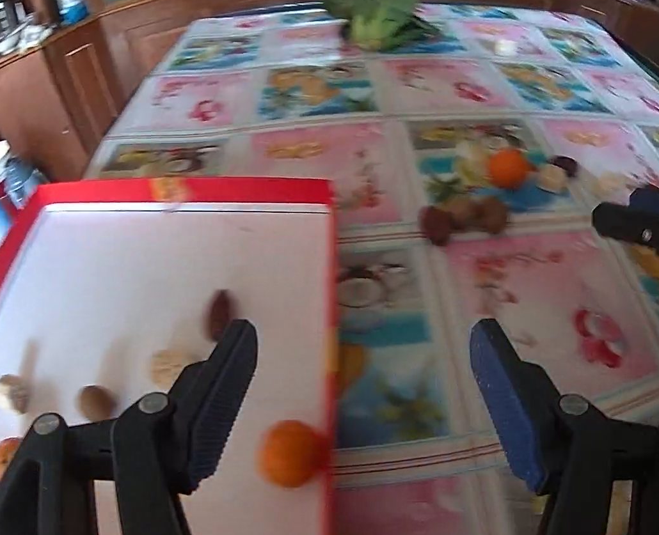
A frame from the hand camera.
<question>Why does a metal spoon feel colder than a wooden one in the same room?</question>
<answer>Metal conducts heat away from your hand faster than wood does.</answer>
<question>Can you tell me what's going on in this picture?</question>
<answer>Two black grippers reach over a table with a patterned cloth, where small fruit-like items lie both in a shallow box and on the cloth.</answer>
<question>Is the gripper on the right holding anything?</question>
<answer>No, its jaws look empty</answer>
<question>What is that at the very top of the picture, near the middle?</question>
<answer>A leafy green vegetable or plant</answer>
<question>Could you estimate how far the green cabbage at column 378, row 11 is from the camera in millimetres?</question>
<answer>About 412 millimetres</answer>
